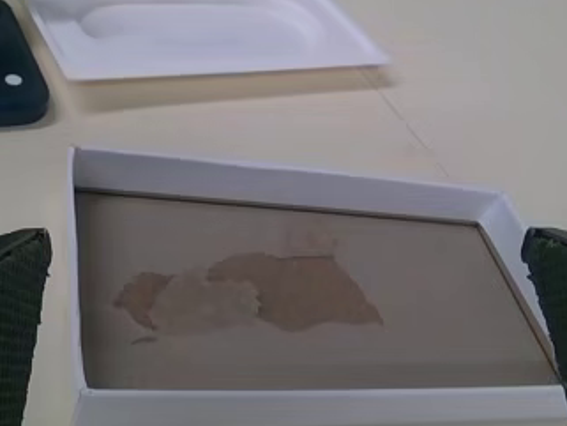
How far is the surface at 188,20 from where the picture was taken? approximately 0.338 m
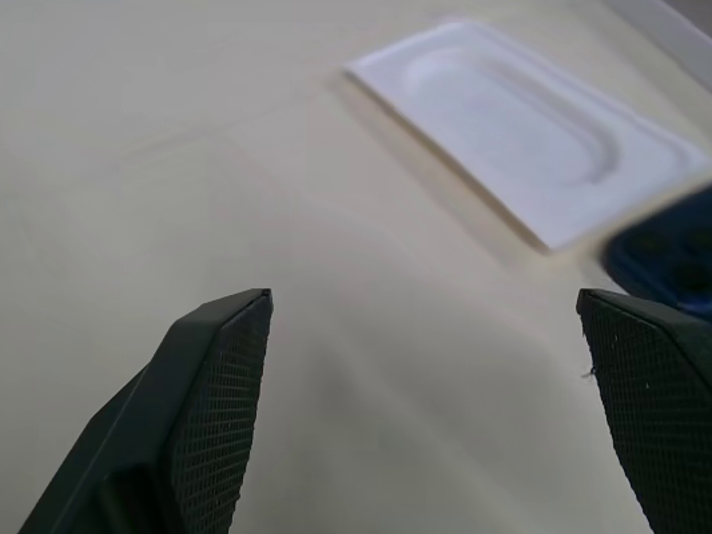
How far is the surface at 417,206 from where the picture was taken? approximately 0.219 m
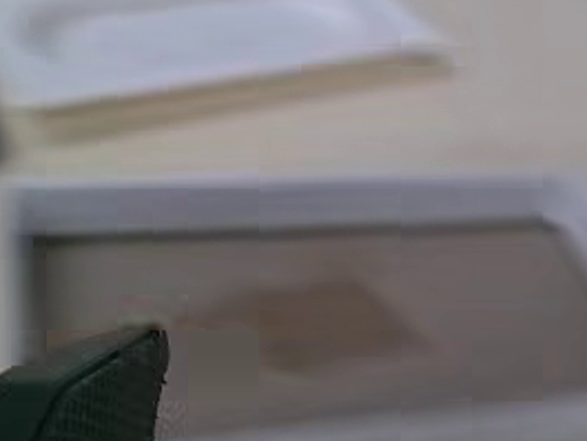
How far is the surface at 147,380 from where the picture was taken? approximately 0.089 m
